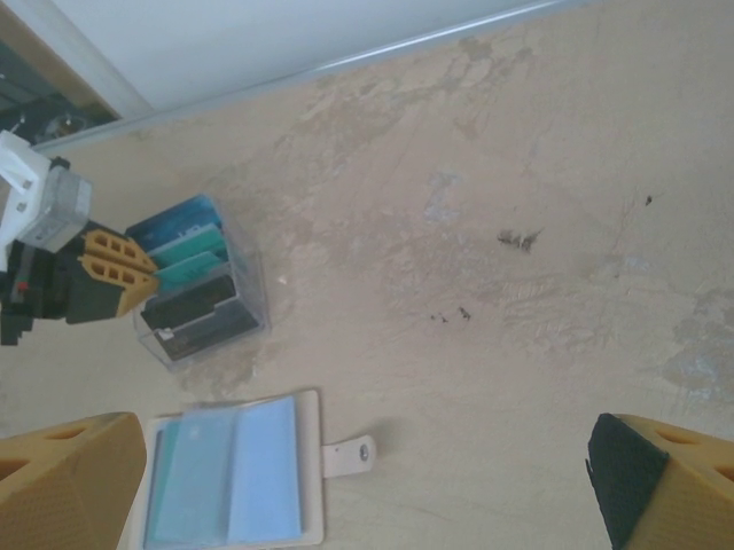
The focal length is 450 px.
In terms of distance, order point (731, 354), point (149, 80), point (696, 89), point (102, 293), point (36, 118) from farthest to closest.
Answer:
point (36, 118) > point (149, 80) > point (696, 89) > point (102, 293) > point (731, 354)

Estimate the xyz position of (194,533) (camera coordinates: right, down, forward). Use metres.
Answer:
(-0.126, 0.194, 0.332)

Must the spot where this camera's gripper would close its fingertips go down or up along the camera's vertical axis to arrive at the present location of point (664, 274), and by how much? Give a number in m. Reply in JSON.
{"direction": "up", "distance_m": 0.032}

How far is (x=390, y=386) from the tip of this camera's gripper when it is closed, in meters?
0.253

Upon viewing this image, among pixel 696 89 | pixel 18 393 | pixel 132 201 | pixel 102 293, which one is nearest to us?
pixel 102 293

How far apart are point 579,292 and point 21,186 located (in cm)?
38.2

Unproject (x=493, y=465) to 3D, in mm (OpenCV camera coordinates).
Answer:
(84, 126, 292)

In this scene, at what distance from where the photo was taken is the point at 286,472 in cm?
33.0

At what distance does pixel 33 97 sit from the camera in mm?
2573

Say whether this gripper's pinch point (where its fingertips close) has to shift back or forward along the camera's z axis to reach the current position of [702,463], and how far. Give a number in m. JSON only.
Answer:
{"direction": "back", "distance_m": 0.024}

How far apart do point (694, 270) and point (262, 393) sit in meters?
0.334

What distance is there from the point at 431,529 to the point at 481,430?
7.0 cm

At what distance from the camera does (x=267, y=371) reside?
0.382m

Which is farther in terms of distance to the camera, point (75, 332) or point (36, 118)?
point (36, 118)

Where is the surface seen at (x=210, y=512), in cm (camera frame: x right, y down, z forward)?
(-11.5, 18.0, 33.6)

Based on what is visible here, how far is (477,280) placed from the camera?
35.7cm

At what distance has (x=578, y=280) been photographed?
1.084ft

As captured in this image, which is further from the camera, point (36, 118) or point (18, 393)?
point (36, 118)

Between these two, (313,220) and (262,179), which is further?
(262,179)

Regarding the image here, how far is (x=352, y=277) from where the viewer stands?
0.397 metres

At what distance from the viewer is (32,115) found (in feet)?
8.720

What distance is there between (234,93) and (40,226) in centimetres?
38.6

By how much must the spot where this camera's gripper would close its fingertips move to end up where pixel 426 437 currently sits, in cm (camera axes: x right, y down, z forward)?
(4.2, 8.1, 22.1)

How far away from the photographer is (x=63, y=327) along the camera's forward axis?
1.624 feet

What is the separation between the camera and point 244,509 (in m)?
0.329

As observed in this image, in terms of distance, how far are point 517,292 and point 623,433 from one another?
267mm

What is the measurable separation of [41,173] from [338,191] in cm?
24.6
